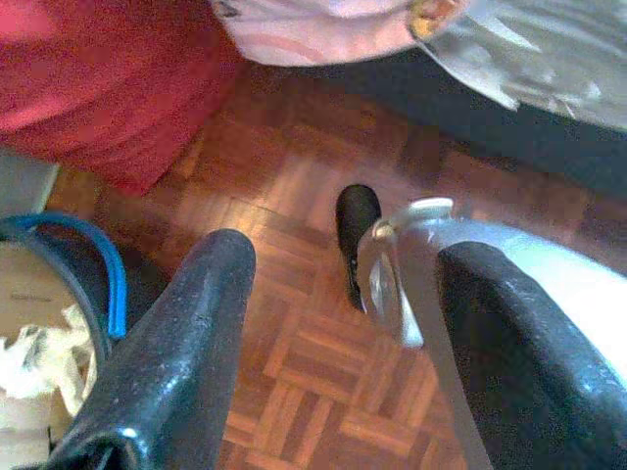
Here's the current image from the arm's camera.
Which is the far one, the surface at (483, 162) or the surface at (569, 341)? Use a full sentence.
Between the surface at (483, 162) and the surface at (569, 341), the one lying at greater depth is the surface at (483, 162).
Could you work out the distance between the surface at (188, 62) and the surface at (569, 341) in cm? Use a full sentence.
Measured in 3D, the distance from the surface at (188, 62) to the surface at (569, 341) is 53.5 cm.
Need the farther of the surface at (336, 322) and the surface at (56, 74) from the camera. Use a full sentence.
Depth comparison of the surface at (336, 322) and the surface at (56, 74): the farther is the surface at (336, 322).
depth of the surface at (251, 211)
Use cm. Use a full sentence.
The depth of the surface at (251, 211) is 64.8 cm.
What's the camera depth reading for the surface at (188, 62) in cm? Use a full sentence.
The scene depth at the surface at (188, 62) is 49.8 cm.
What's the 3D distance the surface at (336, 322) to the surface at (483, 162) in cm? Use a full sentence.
The distance separating the surface at (336, 322) and the surface at (483, 162) is roughly 36.0 cm.
